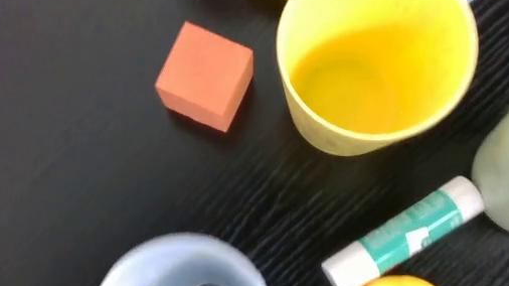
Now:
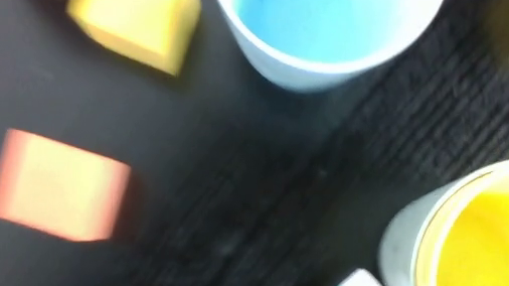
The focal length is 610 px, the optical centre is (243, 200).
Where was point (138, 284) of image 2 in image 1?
[250, 176]
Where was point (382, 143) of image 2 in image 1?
[478, 77]
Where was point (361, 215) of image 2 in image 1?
[454, 137]
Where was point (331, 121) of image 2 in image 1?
hidden
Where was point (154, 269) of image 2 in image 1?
[265, 165]
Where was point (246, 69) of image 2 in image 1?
hidden
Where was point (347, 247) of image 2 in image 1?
[439, 163]
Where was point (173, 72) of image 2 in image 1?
hidden
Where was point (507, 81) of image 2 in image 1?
out of view
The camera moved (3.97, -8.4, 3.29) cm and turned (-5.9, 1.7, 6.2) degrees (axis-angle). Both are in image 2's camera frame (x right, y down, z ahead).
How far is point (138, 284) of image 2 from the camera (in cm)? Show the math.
In image 1: (250, 176)
Lens distortion: small
Without the rotation = (250, 176) rotated by (5.9, -1.7, -6.2) degrees = (226, 113)
Disparity in y = 113 - 284 = -171 px
Pixels from centre = 113 - 200 = -87 px
Depth = (focal length * move down - pixels from centre * move ahead) / disparity = (610 * (-8.4) - (-87) * 3.29) / (-171) = (-5124 - (-286.23)) / (-171) = -4837.77 / (-171) = 28.3 cm
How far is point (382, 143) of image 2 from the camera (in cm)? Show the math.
In image 1: (478, 77)
Lens distortion: small
Without the rotation = (478, 77) rotated by (5.9, -1.7, -6.2) degrees = (446, -13)
Disparity in y = -13 - 143 = -156 px
Pixels from centre = -13 - 200 = -213 px
Depth = (focal length * move down - pixels from centre * move ahead) / disparity = (610 * (-8.4) - (-213) * 3.29) / (-156) = (-5124 - (-700.77)) / (-156) = -4423.23 / (-156) = 28.4 cm
